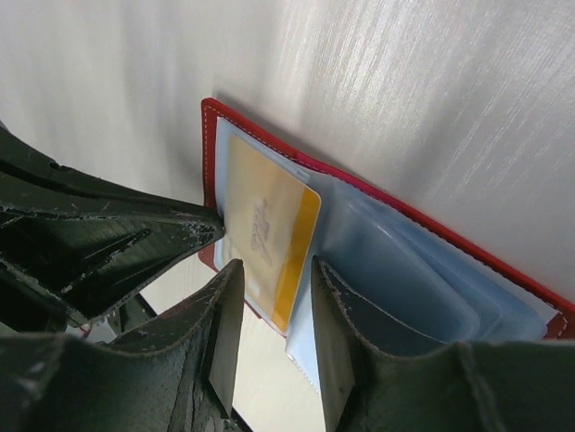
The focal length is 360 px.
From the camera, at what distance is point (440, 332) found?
0.390 feet

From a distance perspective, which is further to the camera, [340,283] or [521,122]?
[340,283]

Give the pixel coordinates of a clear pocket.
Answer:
(399,279)

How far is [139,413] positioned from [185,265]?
0.695 feet

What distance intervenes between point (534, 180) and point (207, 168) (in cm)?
14.2

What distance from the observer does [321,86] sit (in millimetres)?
127

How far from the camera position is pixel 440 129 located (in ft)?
0.34

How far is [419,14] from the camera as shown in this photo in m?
0.10

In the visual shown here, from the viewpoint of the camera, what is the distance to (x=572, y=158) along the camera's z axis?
0.282ft

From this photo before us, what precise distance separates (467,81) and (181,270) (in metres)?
0.22

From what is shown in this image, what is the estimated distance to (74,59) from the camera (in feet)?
0.86

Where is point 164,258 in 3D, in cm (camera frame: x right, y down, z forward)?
(-6.3, 2.2, 18.6)

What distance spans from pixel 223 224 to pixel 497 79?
0.14 m

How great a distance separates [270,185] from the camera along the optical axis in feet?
0.50

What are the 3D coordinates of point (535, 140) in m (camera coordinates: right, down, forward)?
(0.062, -0.019, 0.090)

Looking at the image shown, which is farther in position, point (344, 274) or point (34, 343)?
point (344, 274)

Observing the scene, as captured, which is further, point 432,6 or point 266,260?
point 266,260

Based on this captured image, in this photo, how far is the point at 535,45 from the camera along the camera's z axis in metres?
0.08
